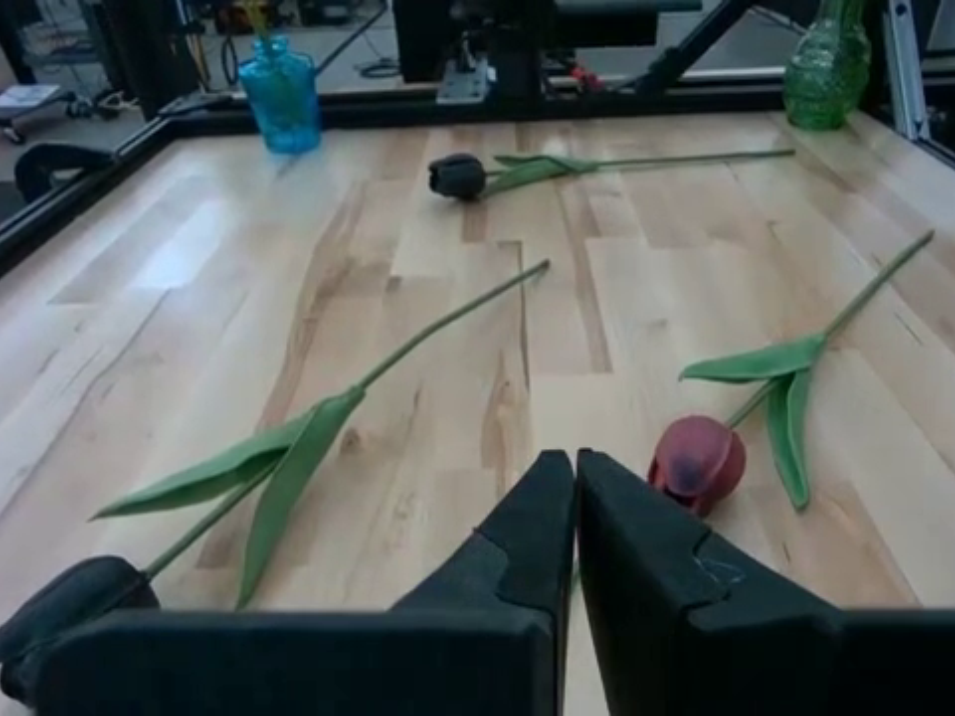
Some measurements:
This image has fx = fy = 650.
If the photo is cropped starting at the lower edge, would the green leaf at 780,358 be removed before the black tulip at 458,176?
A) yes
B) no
A)
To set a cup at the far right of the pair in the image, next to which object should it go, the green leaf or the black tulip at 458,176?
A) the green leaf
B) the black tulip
A)
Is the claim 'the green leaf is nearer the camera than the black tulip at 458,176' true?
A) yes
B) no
A)
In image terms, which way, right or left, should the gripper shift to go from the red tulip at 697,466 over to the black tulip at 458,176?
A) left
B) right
A)
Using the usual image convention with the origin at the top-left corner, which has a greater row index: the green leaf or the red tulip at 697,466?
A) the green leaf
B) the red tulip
B)
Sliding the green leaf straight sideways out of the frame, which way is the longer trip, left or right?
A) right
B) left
B)
